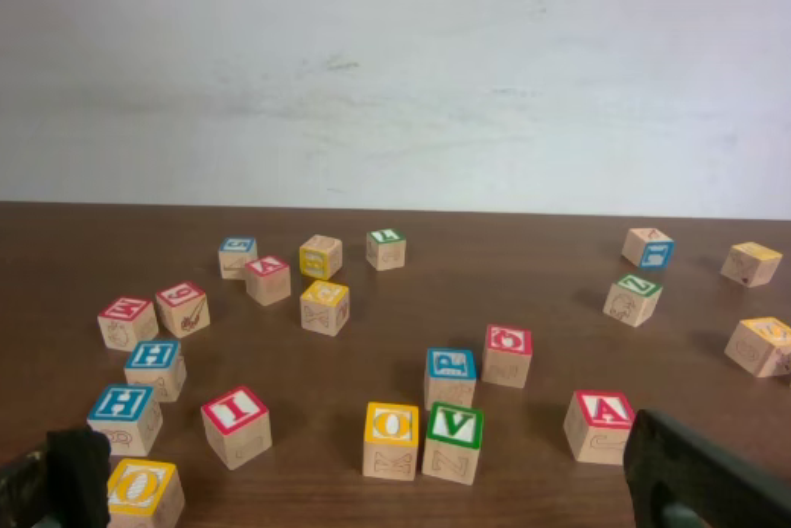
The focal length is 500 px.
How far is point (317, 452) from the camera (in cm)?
30.1
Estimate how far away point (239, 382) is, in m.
0.35
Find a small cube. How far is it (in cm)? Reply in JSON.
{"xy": [765, 347], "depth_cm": 35.1}
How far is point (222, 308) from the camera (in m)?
0.43
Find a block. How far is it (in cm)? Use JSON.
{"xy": [235, 413], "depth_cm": 28.7}
